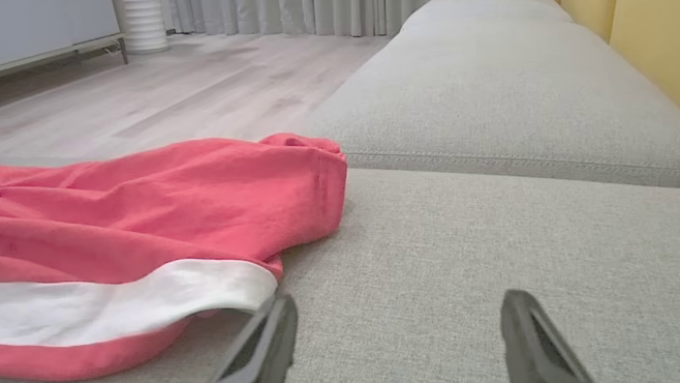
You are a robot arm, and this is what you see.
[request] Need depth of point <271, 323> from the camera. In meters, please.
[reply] 0.096 m
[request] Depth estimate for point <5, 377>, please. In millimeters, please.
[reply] 234 mm
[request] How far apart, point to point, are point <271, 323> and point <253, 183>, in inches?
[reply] 8.9 in
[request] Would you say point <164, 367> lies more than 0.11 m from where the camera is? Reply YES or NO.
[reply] YES
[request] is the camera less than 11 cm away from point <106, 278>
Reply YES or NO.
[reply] NO
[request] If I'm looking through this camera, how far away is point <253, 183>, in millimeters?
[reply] 316 mm
